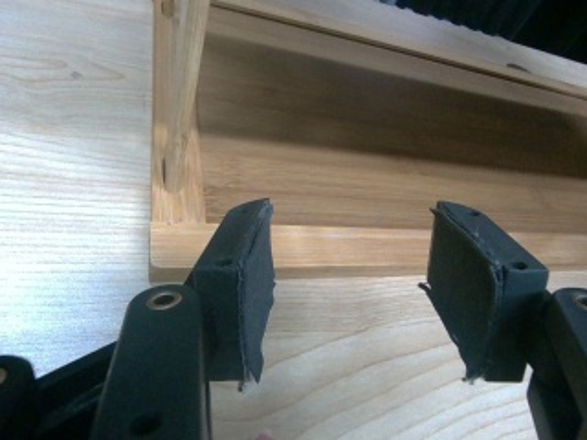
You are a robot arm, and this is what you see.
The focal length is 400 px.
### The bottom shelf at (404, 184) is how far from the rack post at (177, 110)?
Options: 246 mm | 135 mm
135 mm

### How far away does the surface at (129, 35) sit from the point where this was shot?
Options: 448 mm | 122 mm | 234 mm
234 mm

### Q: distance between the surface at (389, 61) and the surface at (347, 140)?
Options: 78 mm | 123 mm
123 mm

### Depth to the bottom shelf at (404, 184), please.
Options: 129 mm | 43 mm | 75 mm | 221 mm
221 mm

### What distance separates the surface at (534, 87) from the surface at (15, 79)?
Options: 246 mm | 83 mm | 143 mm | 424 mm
424 mm

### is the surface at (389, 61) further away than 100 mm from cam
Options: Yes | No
Yes

